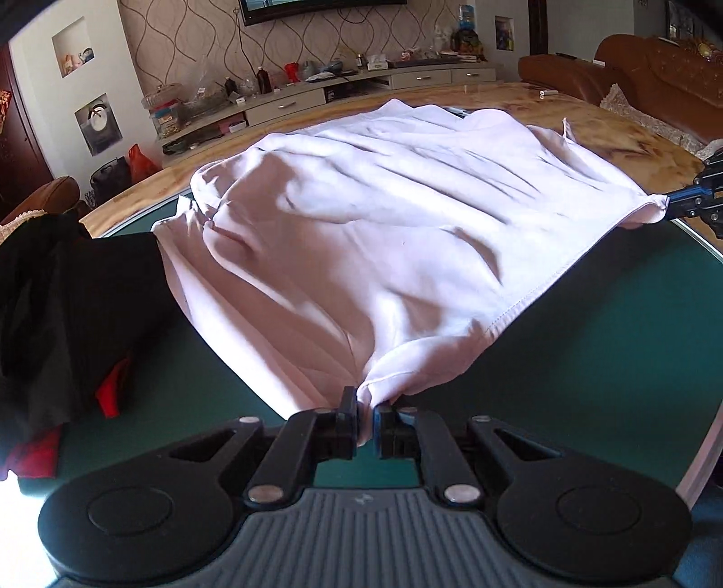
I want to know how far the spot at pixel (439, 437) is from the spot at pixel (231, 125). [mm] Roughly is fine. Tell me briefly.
2034 mm or so.

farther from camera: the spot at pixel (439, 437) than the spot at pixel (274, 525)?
yes

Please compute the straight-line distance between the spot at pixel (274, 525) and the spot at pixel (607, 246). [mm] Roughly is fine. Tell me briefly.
308 mm

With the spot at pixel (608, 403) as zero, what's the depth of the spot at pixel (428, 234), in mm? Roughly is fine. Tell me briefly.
That's about 65 mm.

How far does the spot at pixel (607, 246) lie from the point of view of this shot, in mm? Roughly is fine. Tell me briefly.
The camera is 234 mm from the spot at pixel (607, 246).

